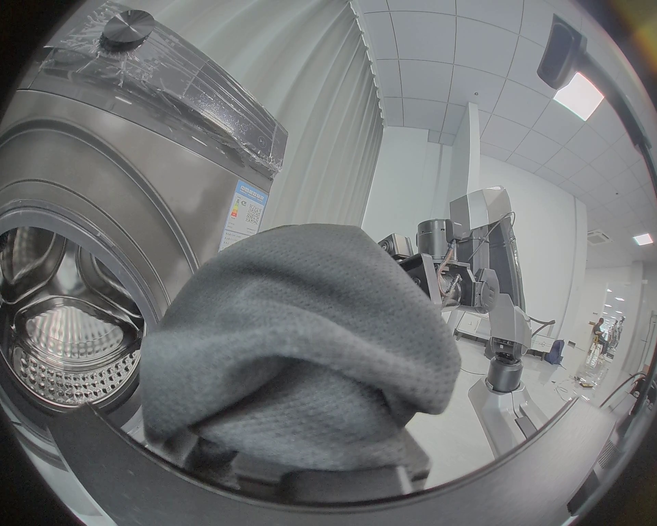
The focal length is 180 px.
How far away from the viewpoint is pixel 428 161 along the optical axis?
6.818ft

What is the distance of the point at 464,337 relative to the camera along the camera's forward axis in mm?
2035

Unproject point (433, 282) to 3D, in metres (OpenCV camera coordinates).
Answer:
(0.089, 0.016, 0.137)

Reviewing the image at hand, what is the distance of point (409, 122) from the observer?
203.9 cm

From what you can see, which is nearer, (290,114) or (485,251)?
(485,251)

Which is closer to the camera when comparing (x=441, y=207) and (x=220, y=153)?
(x=220, y=153)

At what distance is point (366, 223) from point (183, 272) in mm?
2360

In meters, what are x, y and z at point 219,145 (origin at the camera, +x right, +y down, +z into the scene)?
(-0.132, -0.144, 0.171)

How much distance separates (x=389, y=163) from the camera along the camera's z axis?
2231 mm

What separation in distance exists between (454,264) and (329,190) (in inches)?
49.31

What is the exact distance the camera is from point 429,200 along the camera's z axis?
83.16 inches

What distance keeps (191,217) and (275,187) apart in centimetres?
73.8

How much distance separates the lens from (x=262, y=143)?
22.3cm

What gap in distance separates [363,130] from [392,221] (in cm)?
119.2

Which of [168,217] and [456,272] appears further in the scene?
[456,272]

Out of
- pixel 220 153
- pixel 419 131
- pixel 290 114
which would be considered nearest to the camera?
pixel 220 153

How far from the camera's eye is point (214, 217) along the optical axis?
203 millimetres

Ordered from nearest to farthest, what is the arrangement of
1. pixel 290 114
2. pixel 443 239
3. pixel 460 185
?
pixel 443 239
pixel 290 114
pixel 460 185

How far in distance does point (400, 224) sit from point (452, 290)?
226.0 centimetres

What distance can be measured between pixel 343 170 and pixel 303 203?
1.970ft

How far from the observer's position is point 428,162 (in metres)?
2.08

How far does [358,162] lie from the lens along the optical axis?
163.4cm

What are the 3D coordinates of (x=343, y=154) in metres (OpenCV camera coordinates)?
(0.119, -0.898, 1.320)
